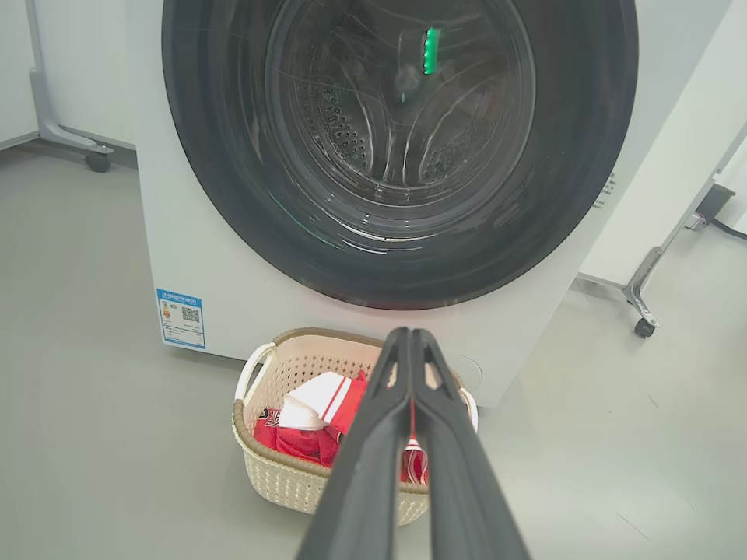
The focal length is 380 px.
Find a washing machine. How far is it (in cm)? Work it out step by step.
Position in the image: (381, 137)
Endpoints: (143, 203), (594, 203)
Span in the image = 594 - 143 = 451 px
Physical span ~ 55.6 cm
Depth = focal length * physical span / span in the image = 380 * 55.6 / 451 = 46.8 cm
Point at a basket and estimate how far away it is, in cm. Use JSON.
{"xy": [308, 352], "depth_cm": 56.5}
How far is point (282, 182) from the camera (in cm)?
46.6
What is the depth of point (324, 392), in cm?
47.3
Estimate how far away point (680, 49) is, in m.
0.38
